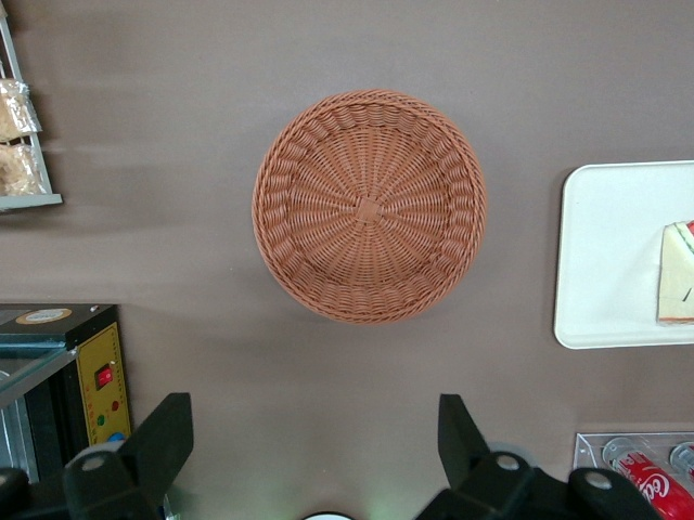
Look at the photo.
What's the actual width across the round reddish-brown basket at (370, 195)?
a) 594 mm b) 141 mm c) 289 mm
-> c
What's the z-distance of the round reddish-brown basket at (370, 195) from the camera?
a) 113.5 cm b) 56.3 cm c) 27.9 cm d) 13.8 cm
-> b
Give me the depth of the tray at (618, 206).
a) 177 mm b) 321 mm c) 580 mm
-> c
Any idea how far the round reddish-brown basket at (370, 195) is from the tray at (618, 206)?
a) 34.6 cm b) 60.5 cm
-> a
